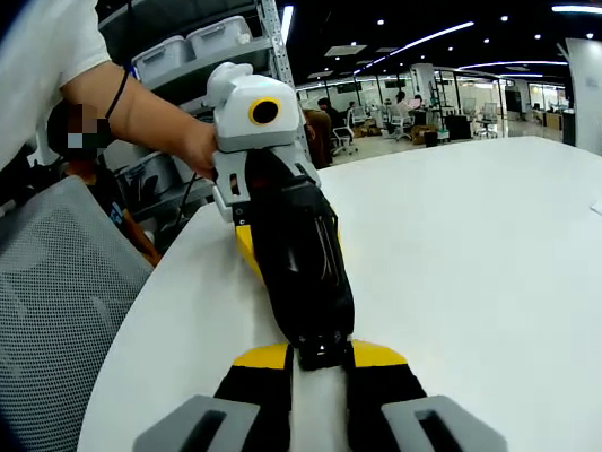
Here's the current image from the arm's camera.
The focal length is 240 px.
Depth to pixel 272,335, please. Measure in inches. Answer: ~5.7 inches
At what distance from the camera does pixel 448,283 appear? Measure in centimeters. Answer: ~14.1 centimeters
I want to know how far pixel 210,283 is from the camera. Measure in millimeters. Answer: ~221 millimeters
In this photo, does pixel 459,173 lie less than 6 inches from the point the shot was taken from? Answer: no
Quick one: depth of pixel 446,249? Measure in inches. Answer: ~6.9 inches
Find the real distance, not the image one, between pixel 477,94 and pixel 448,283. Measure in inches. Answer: ~249.9 inches
